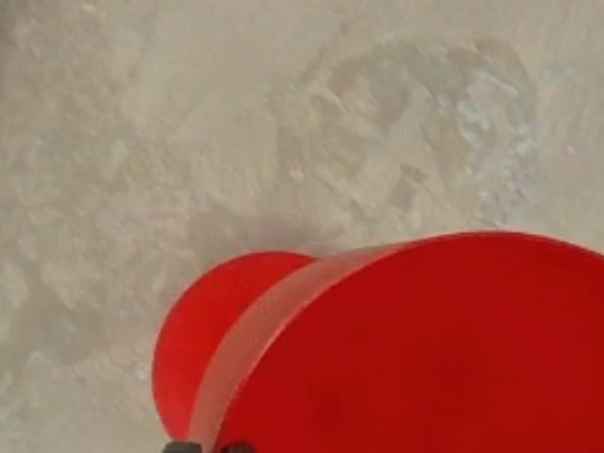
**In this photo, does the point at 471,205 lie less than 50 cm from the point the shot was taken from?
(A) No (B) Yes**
(B)

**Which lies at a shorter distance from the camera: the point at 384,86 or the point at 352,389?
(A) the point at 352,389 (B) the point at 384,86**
(A)

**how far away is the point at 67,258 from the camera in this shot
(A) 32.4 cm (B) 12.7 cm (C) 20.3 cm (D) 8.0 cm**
(A)

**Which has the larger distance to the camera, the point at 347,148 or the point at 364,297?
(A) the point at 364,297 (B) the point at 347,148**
(B)

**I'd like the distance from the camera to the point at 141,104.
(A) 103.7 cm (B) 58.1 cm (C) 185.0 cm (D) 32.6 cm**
(D)

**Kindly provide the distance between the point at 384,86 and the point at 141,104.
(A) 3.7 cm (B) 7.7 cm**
(B)

